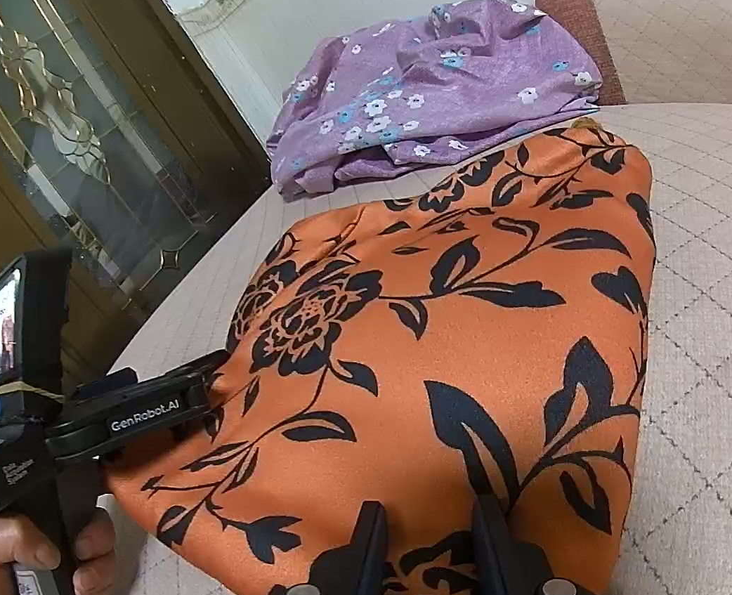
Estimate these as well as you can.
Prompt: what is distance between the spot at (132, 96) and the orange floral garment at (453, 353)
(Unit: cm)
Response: 114.9 cm.

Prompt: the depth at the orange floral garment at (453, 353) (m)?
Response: 0.139 m.

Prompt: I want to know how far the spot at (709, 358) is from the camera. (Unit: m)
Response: 0.136 m.

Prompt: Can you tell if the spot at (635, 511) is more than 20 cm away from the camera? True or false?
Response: False.

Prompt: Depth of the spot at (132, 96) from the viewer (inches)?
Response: 35.9 in.

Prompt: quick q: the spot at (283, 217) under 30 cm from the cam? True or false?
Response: False.

